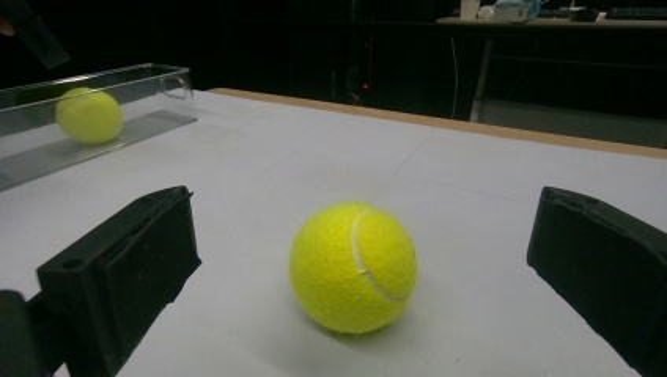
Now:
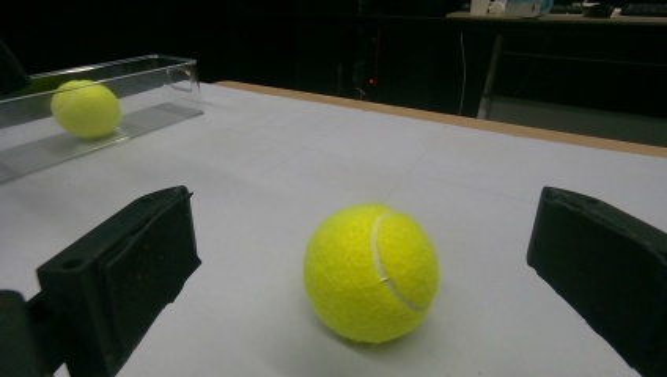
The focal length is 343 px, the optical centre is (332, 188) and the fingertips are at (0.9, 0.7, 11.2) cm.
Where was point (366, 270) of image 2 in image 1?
[346, 263]
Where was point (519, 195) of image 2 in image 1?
[507, 195]
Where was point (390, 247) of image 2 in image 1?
[369, 241]
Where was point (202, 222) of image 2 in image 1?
[198, 223]
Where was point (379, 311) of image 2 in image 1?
[359, 302]
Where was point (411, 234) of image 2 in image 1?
[389, 230]
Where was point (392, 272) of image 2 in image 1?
[371, 265]
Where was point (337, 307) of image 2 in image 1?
[320, 298]
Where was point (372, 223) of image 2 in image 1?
[352, 220]
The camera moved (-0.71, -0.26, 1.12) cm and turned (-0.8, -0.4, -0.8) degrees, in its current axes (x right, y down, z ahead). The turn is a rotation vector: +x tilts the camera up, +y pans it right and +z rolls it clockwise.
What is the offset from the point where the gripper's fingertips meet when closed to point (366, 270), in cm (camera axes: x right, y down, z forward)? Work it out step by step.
In image 1: (346, 263)
Lens distortion: small
With the camera's turn undone = (346, 263) rotated by (0.8, 0.4, 0.8) degrees = (347, 258)
Disparity in x = 347 - 366 = -19 px
Pixels from centre = 347 - 332 = 15 px
Depth = (focal length * move right - pixels from centre * move ahead) / disparity = (343 * (-0.71) - 15 * 1.12) / (-19) = (-243.53 - 16.8) / (-19) = -260.33 / (-19) = 13.7 cm
Right of the camera = (x - centre x) * depth / focal length = (366 - 332) * 13.7 / 343 = 1.4 cm
Down from the camera = (y - centre y) * depth / focal length = (270 - 188) * 13.7 / 343 = 3.3 cm
From the fingertips = (right, down, depth) - fingertips = (1.4, 3.3, 13.7) - (0.9, 0.7, 11.2) = (0.5, 2.6, 2.5) cm
Would closing now pinch that exact spot? no
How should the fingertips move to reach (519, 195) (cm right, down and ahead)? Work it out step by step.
In image 1: (507, 195)
Lens distortion: small
With the camera's turn undone = (507, 195) rotated by (0.8, 0.4, 0.8) degrees = (510, 193)
Disparity in x = 510 - 519 = -9 px, too small to triangulate
Depth by eye: about 29.4 cm
Right of the camera = (x - centre x) * depth / focal length = (519 - 332) * 29.4 / 343 = 16.0 cm
Down from the camera = (y - centre y) * depth / focal length = (195 - 188) * 29.4 / 343 = 0.6 cm
From the fingertips = (right, down, depth) - fingertips = (16.0, 0.6, 29.4) - (0.9, 0.7, 11.2) = (15.1, -0.1, 18.2) cm
Would closing now pinch that exact spot? no
